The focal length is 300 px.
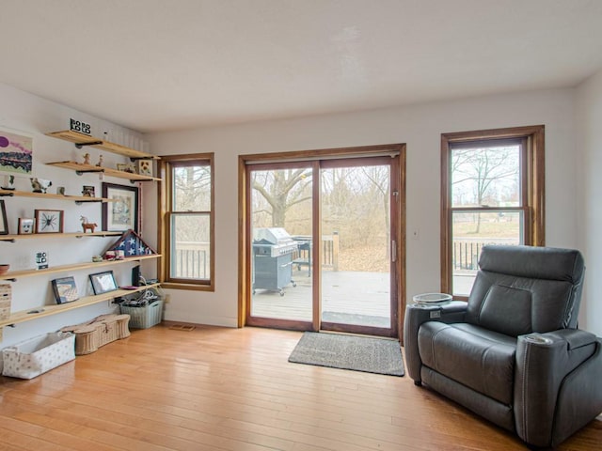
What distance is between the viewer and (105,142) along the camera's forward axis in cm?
335

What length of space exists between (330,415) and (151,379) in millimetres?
1594

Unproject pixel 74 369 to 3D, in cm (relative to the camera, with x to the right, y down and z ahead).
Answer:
(-211, 135, 276)

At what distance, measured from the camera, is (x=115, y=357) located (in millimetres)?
3021

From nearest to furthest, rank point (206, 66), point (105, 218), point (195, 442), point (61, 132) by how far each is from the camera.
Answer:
point (195, 442) → point (206, 66) → point (61, 132) → point (105, 218)

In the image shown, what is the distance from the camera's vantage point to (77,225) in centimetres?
338

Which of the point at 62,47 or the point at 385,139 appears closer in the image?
the point at 62,47

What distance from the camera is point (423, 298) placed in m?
2.79

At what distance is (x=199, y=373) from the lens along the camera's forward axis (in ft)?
8.83

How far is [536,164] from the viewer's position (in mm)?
2949

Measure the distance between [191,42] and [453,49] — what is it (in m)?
1.92

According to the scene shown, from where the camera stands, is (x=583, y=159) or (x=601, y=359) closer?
(x=601, y=359)

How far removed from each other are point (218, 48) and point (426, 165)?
7.70 ft

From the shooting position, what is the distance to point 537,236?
2947 millimetres

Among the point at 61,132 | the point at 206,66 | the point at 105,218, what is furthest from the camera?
the point at 105,218

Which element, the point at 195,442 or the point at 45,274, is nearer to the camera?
the point at 195,442

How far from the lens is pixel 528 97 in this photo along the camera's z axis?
2965mm

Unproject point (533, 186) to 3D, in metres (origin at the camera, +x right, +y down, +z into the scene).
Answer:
(2.37, -0.40, 3.01)

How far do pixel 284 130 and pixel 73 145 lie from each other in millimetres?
2408

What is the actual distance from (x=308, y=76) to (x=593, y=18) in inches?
75.8

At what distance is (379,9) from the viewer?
1.77 meters

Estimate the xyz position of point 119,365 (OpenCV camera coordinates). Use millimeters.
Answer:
(-1751, 1351, 2857)

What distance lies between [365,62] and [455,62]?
0.73m
